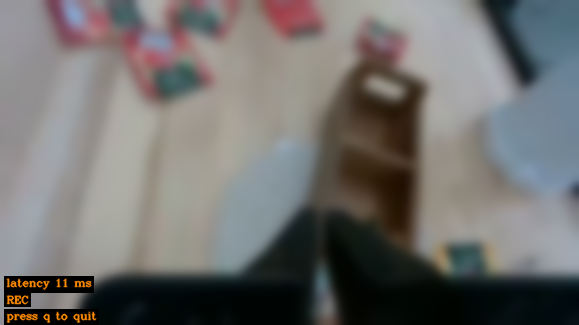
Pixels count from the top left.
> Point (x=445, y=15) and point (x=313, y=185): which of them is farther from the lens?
I think point (x=445, y=15).
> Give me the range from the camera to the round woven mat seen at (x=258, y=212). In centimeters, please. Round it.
I'd say 25cm.
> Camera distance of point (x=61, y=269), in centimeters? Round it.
Approximately 20cm.
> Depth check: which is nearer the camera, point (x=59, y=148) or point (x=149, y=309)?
It's point (x=149, y=309).
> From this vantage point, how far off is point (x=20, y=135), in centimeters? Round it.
Estimated at 22cm.
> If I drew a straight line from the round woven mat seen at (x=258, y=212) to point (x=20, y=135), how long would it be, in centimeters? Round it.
roughly 19cm
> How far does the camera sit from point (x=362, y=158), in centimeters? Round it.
About 25cm from the camera.
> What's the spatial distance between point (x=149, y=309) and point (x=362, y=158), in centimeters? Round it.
I'd say 23cm.
